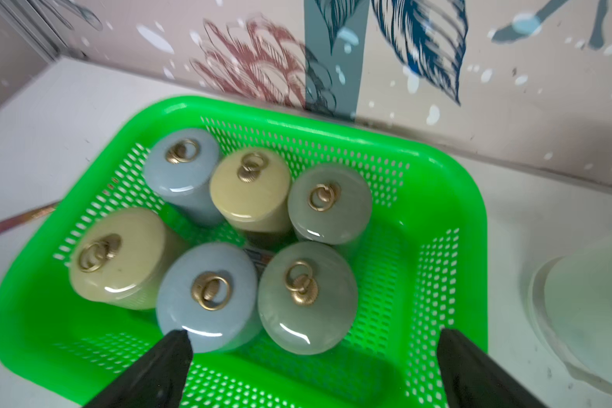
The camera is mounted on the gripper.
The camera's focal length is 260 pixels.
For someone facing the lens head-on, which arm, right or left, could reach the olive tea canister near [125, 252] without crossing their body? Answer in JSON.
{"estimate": "right"}
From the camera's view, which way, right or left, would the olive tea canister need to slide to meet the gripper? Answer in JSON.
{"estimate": "right"}
